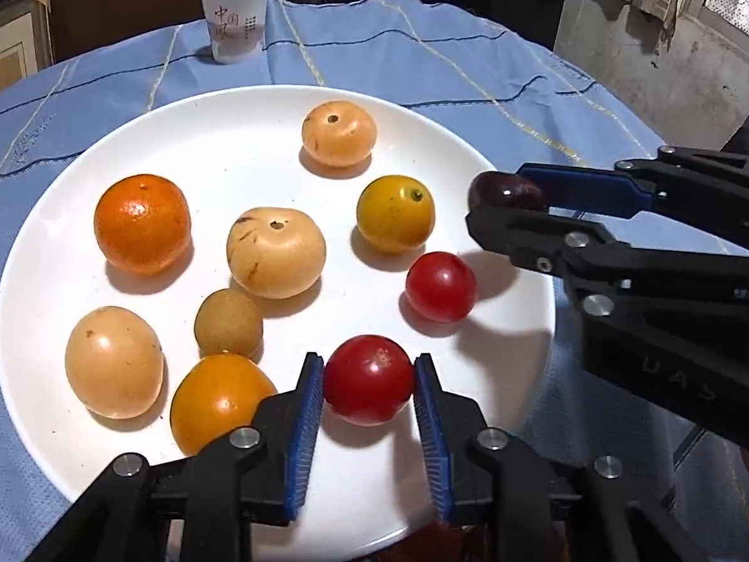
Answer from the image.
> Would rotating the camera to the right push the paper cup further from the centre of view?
yes
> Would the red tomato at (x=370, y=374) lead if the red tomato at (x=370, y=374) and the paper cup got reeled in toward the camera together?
yes
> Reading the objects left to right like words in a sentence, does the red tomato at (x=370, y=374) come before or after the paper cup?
after
